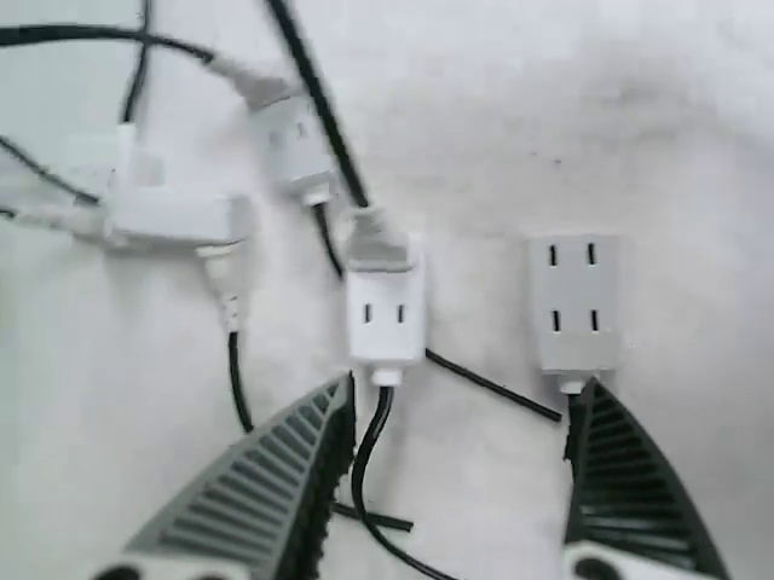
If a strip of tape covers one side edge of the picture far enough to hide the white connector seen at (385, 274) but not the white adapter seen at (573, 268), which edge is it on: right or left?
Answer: Left.
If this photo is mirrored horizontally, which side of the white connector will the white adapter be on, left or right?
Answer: Left.
